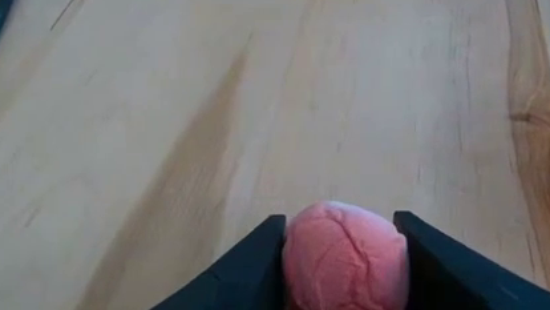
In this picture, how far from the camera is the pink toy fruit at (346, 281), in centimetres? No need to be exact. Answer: Looking through the camera, the pink toy fruit at (346, 281) is about 8 cm away.
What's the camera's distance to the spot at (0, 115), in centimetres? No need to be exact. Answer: The spot at (0, 115) sits 14 cm from the camera.
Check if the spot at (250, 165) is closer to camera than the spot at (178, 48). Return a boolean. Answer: true
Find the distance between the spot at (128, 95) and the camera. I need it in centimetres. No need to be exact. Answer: From where the picture was taken, the spot at (128, 95) is about 15 cm away.
